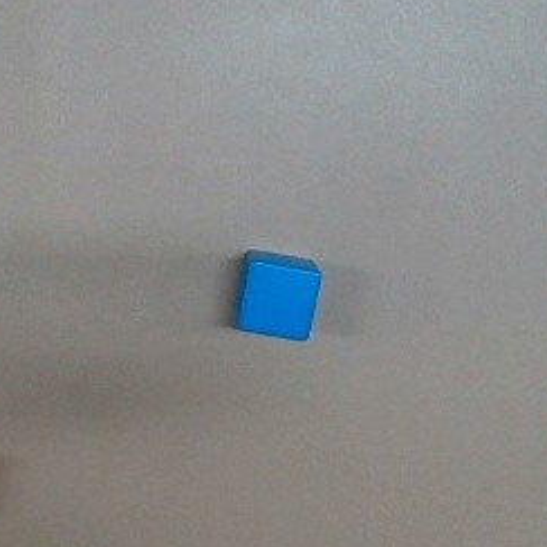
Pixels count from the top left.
In reality, the blue block located at [279, 283] is 5.0 cm wide.
